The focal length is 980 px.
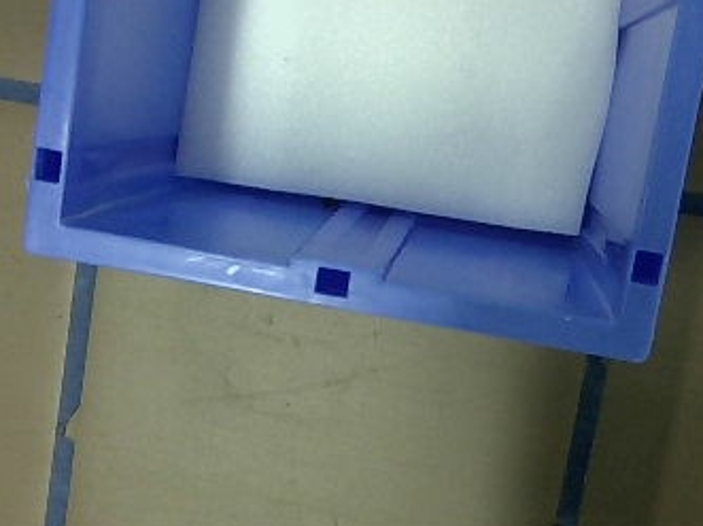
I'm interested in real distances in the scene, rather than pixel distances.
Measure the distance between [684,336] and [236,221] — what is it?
8.19 inches

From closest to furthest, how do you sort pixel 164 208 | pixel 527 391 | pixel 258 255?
pixel 258 255 < pixel 164 208 < pixel 527 391

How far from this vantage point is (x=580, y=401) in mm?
446

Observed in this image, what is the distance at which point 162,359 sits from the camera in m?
0.470

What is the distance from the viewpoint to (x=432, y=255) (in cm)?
36.1

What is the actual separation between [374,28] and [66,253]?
0.156m

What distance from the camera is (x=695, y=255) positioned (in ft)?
1.402

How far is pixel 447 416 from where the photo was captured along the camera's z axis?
0.456m

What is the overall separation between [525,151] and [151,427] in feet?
0.725

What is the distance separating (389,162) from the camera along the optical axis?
15.97 inches

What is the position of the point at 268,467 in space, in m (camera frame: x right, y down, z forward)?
(-0.039, 0.096, 0.472)

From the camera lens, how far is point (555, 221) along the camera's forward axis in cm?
40.0

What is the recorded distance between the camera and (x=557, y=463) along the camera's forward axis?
0.452 m

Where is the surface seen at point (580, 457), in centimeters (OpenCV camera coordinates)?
(10.5, 8.9, 45.0)

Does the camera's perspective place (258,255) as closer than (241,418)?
Yes

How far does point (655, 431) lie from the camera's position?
444 millimetres

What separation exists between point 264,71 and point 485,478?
211 millimetres

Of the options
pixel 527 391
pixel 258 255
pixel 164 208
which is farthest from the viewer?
pixel 527 391

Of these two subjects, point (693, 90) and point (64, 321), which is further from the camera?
point (64, 321)

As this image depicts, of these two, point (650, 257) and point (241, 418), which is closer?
point (650, 257)

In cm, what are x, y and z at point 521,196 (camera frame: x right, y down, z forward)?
(7.0, -2.8, 40.1)

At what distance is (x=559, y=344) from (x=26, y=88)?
28.2 cm

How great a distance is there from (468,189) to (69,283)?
7.71 inches
